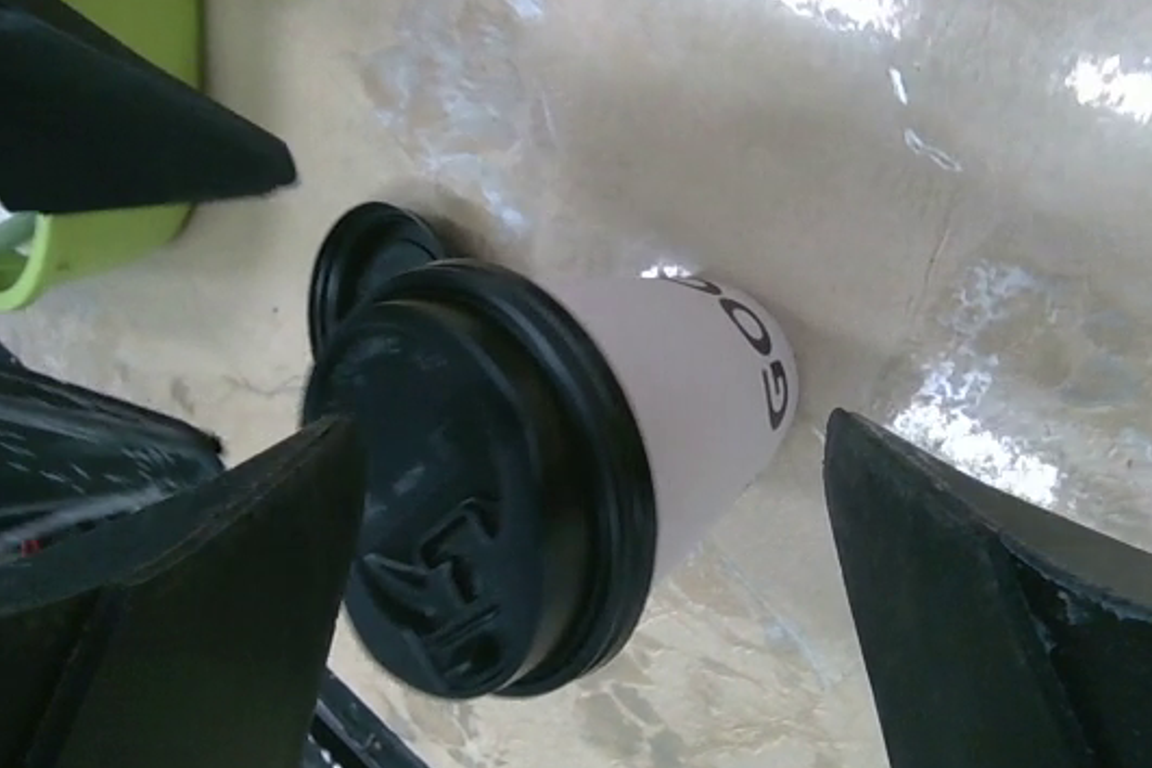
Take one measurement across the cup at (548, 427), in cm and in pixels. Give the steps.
Physical size ≈ 8.0 cm
Opposite edges: (528, 694), (560, 283)
Apparent size = sqrt((560 - 528)^2 + (694 - 283)^2) = 412 px
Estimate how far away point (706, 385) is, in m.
0.19
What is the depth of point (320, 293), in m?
0.34
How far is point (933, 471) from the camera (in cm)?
11.0
